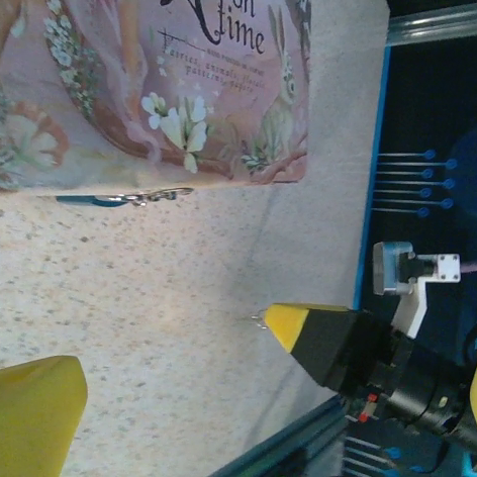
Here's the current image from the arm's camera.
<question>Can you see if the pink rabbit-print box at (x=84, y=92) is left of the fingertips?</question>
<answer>yes</answer>
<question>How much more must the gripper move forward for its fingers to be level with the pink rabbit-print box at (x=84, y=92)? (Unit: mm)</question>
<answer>59 mm along the approach axis.</answer>
